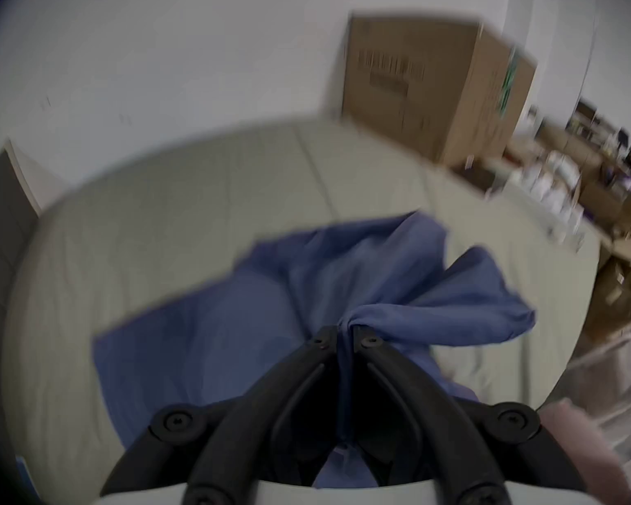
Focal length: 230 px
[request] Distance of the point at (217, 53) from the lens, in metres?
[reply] 0.573 metres.
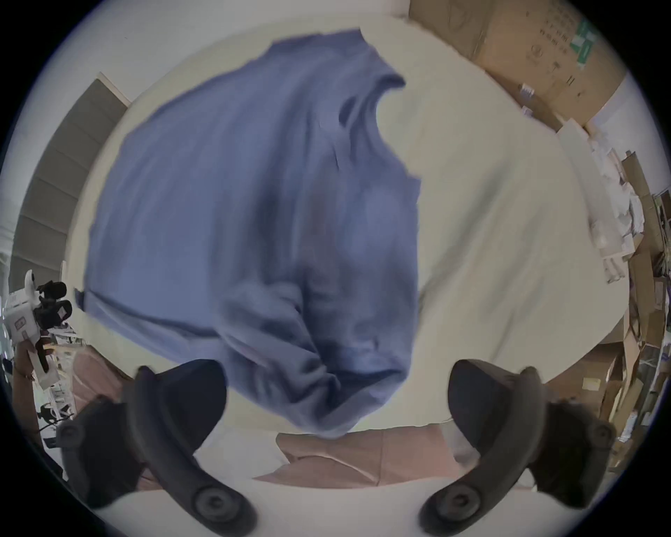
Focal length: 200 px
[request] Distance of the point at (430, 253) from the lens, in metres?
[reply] 0.147 metres.
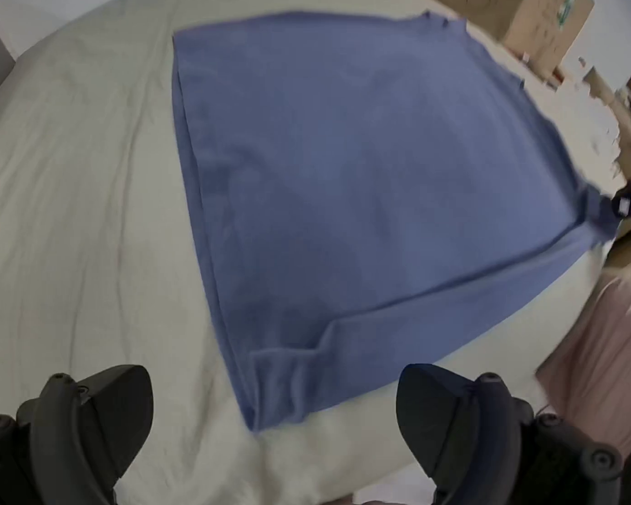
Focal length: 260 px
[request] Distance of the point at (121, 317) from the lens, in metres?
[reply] 0.134 metres.
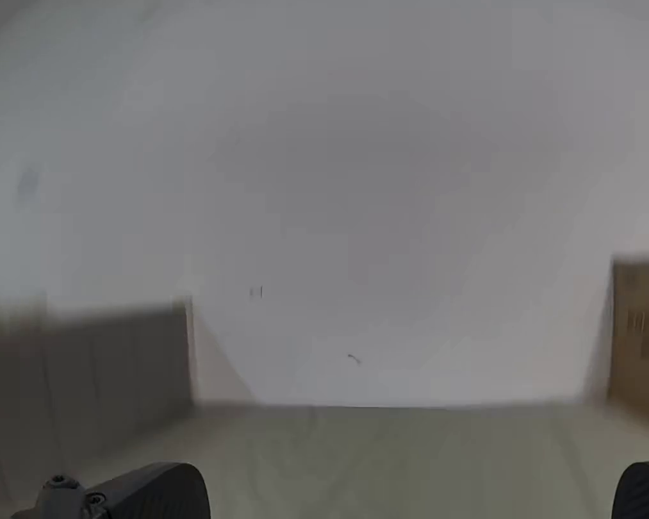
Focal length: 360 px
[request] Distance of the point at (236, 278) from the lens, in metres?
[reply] 1.283 metres.
